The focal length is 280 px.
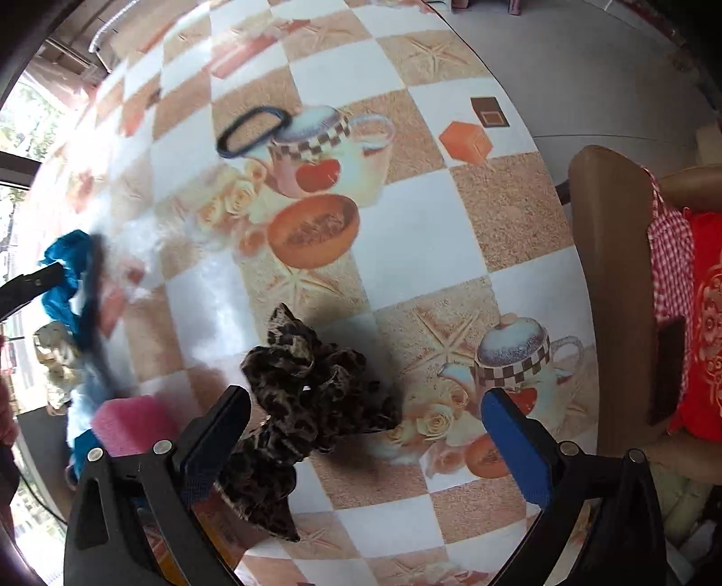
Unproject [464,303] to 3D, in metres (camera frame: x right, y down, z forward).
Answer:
(0.053, -0.002, 0.139)

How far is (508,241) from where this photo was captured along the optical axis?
0.442 feet

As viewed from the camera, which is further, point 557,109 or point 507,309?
point 557,109

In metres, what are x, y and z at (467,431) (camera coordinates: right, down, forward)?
(0.060, 0.072, 0.143)

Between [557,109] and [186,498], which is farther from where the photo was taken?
[557,109]

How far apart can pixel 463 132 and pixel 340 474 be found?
222 millimetres

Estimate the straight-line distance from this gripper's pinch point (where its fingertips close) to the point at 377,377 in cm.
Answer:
1.8

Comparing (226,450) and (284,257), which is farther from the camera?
(284,257)

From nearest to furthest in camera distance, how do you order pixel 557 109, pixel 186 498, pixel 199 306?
pixel 186 498 → pixel 199 306 → pixel 557 109

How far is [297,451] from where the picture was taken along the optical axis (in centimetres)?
10.4

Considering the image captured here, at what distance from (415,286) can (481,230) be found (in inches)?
1.90

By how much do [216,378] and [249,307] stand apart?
54mm

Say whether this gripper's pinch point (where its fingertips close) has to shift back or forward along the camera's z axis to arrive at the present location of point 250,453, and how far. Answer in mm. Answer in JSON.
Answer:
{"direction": "back", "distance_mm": 22}

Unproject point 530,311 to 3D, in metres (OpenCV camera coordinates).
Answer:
(0.092, 0.002, 0.135)

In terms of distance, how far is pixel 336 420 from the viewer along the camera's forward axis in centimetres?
12.4

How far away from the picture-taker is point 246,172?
0.147 m

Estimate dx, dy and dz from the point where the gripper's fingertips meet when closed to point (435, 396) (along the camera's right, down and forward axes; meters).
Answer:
(0.038, 0.012, 0.015)

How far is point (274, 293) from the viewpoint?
150 millimetres

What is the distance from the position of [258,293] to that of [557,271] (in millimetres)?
174

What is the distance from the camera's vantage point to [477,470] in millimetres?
143

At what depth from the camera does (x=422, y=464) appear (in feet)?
0.482

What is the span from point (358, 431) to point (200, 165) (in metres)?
0.199

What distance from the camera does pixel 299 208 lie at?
145mm

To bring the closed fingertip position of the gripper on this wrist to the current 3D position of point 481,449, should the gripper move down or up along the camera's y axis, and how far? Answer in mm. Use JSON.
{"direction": "down", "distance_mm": 49}

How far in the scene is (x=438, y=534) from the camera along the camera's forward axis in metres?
0.148

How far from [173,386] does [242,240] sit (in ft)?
0.385

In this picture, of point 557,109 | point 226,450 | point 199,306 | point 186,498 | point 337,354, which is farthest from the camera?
point 557,109
